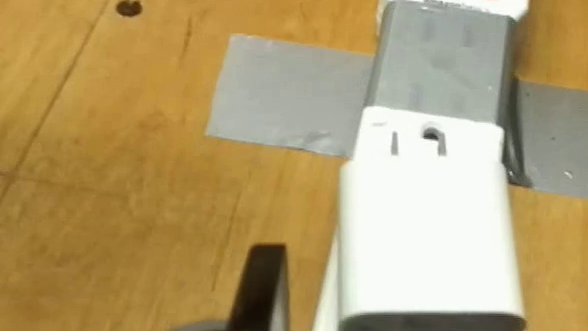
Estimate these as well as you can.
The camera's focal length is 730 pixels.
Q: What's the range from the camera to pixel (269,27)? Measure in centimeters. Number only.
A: 28
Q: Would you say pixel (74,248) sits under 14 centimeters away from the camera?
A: no
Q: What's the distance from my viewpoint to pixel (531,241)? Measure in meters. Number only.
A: 0.23
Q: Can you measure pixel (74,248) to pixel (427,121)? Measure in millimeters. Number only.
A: 113
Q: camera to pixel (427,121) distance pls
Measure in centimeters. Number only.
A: 22
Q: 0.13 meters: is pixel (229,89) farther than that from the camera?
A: yes
